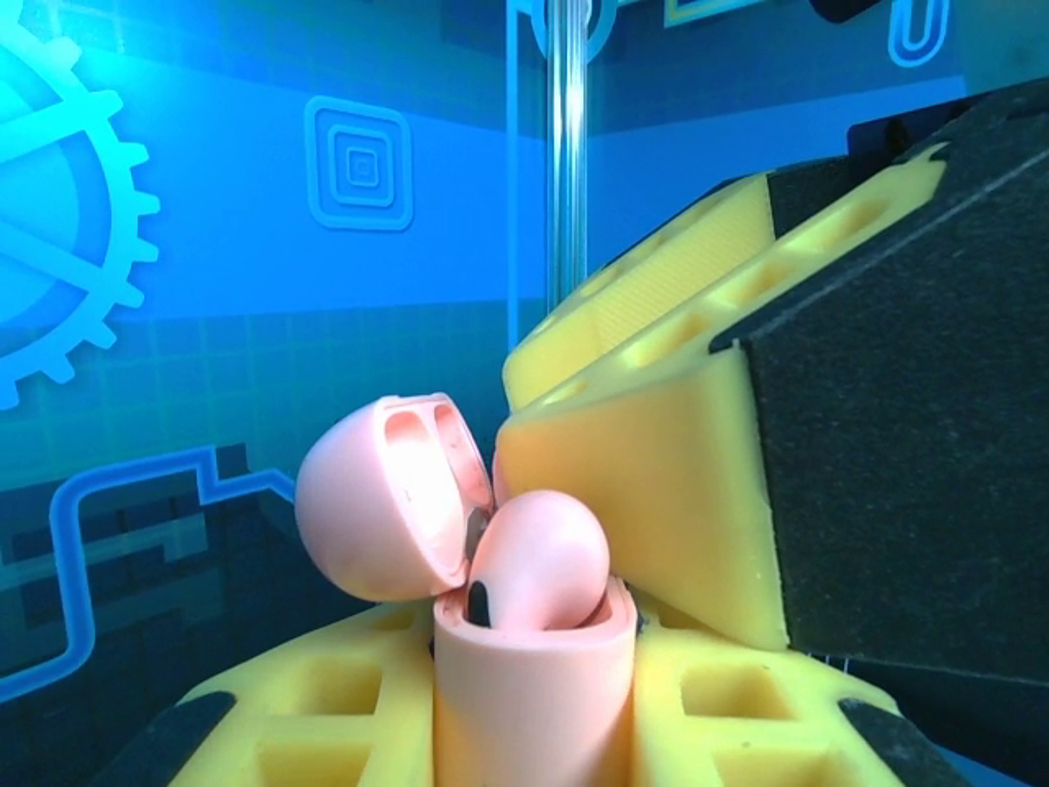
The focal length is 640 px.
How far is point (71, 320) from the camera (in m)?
0.45
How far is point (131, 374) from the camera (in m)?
0.48
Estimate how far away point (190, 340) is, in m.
0.51
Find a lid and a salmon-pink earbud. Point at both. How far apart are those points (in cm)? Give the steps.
Lid: pixel (428, 474), depth ~ 8.0 cm
Salmon-pink earbud: pixel (541, 561), depth ~ 6.5 cm
Difference in the image plane ~ 1.5 cm
Depth difference = 8.0 - 6.5 = 1.5 cm
Distance = sqrt(difference in the image plane**2 + depth difference**2) = sqrt(1.5**2 + 1.5**2) = 2.1 cm
